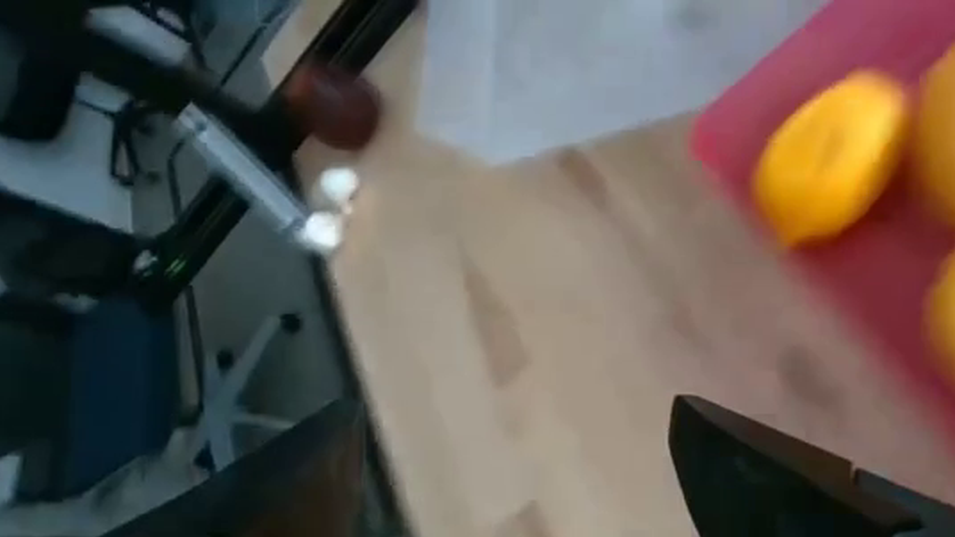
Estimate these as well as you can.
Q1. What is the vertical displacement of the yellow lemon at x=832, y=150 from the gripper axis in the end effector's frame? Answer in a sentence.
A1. The vertical component of the yellow lemon at x=832, y=150's offset from the gripper axis, in the wrist image, is 3.9cm up.

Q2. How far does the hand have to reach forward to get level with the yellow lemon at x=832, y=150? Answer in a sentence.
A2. In the pointing direction, the distance still to close between the jaws and the yellow lemon at x=832, y=150 is 14.6cm.

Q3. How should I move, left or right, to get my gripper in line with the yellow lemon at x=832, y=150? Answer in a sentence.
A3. The side of the gripper that the yellow lemon at x=832, y=150 is on is the right.

